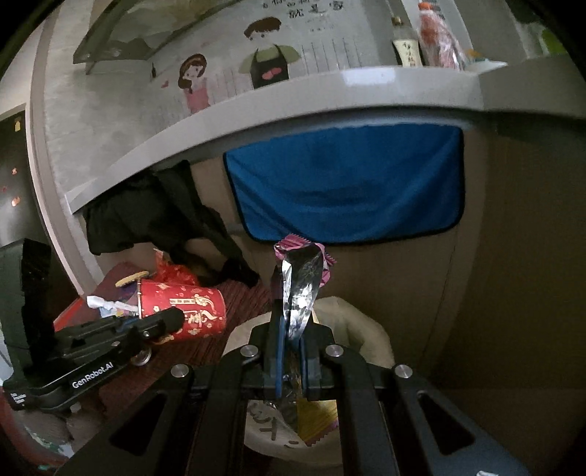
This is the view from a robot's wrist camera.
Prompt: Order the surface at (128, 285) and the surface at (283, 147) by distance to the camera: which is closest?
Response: The surface at (283, 147)

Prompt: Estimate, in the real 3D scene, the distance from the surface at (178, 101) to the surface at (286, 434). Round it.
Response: Around 127 cm

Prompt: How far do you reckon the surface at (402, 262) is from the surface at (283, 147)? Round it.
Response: Around 26 cm

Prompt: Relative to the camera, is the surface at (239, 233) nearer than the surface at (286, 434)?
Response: Nope

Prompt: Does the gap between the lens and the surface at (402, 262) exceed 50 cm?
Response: Nope

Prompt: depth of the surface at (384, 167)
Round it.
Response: Around 26 cm

